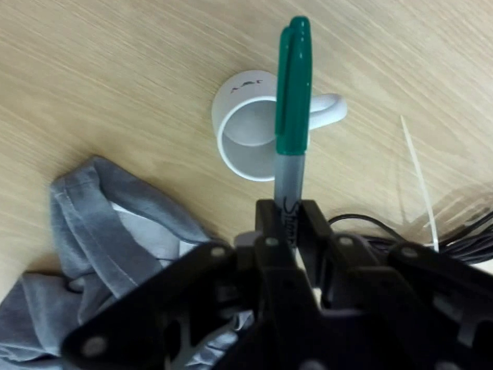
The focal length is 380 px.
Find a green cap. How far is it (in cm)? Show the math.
Position in the image: (294, 61)
Edges: (291, 154), (297, 17)
Size in pixels = sqrt((297 - 291)^2 + (154 - 17)^2) = 137 px
Real size ≈ 5.3 cm
Distance = focal length * real size / size in pixels = 380 * 5.3 / 137 = 14.7 cm
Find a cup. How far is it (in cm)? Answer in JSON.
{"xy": [244, 100], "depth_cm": 35.8}
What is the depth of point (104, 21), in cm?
42.0
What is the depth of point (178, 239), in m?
0.53
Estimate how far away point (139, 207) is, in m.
0.50
